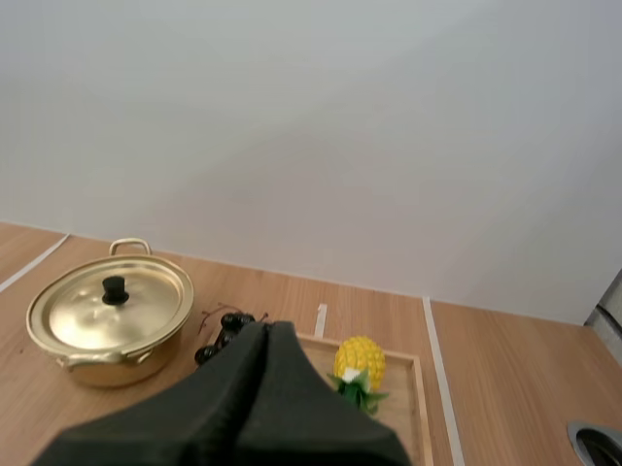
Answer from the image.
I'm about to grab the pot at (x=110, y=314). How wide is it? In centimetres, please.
I'd put it at 16.7 centimetres.

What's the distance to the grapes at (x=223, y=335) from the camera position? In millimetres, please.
447 millimetres.

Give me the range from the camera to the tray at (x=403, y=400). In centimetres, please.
43.2 centimetres, roughly.

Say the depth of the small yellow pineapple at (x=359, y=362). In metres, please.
0.401 metres from the camera.

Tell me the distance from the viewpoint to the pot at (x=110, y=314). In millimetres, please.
402 millimetres, roughly.

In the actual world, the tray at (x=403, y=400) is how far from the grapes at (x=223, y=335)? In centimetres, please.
Close to 22.4 centimetres.

